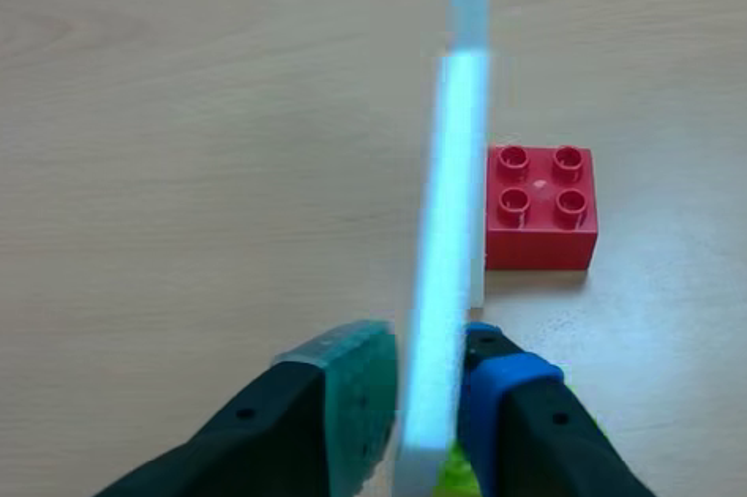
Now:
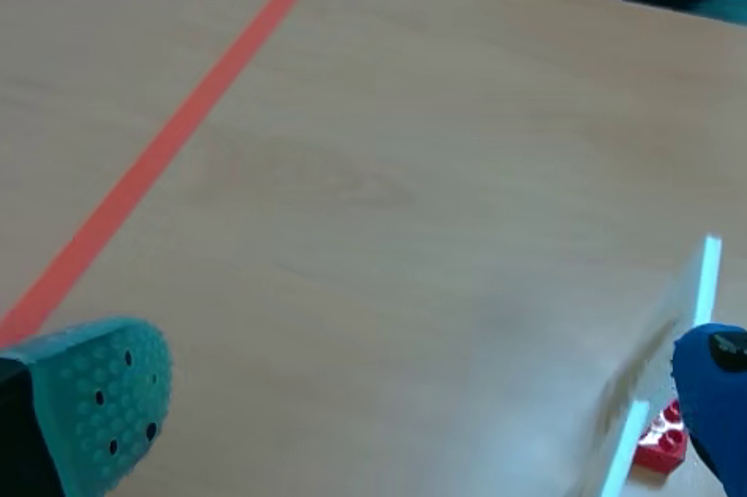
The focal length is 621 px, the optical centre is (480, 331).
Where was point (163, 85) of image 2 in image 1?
out of view
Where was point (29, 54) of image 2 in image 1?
out of view
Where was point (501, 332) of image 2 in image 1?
[292, 155]
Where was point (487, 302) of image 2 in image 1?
[264, 122]
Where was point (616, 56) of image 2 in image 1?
out of view
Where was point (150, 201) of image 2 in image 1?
out of view
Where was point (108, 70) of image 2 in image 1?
out of view
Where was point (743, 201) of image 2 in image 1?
out of view
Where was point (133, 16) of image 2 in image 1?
out of view
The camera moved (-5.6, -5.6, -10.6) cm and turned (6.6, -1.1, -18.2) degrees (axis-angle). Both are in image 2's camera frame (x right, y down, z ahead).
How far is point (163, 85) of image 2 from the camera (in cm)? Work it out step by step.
In image 1: out of view, so can't triangulate
Depth ≈ 41.8 cm
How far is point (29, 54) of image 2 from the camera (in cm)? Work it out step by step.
In image 1: out of view, so can't triangulate
Depth ≈ 42.4 cm
